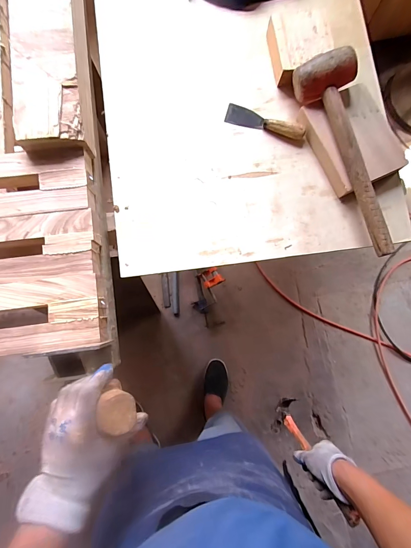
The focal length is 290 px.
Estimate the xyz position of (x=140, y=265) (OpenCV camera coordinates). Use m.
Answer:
(-0.129, -0.018, 0.582)

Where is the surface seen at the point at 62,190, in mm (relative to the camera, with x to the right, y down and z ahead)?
(-250, -146, 513)

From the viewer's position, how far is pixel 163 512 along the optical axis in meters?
0.358

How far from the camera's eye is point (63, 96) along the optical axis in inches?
19.52

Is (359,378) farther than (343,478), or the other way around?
(359,378)

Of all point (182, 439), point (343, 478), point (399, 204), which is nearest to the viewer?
point (343, 478)

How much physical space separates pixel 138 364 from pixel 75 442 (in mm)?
1024

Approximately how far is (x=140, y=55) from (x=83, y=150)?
31.5 cm

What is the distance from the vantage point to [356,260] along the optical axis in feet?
4.539

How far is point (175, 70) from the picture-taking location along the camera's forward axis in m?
0.665

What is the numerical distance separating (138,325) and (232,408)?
55.8 cm

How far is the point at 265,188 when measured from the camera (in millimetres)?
600

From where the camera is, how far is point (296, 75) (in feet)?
1.891

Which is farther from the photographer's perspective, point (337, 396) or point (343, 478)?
point (337, 396)

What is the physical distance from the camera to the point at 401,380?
4.280 ft

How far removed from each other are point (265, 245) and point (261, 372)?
2.915 feet

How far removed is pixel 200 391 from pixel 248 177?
97.9 cm

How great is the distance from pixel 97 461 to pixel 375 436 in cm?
134.7

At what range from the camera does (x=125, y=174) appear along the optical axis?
602 mm

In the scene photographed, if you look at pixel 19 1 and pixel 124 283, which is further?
pixel 124 283

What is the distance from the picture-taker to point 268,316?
4.429 feet

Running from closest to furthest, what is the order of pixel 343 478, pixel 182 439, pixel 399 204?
pixel 343 478 < pixel 399 204 < pixel 182 439

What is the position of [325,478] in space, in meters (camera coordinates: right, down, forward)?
(0.224, 0.383, 0.549)
